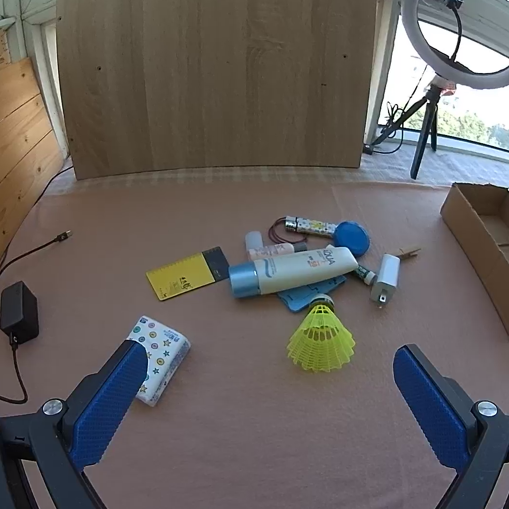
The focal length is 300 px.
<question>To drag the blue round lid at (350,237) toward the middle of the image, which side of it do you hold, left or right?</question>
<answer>left</answer>
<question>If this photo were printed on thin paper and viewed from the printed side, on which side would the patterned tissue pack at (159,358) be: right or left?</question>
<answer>left</answer>
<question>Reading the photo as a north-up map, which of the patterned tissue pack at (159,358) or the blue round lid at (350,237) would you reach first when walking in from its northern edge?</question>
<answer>the blue round lid</answer>
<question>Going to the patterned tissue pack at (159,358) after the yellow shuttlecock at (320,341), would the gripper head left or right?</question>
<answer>left</answer>
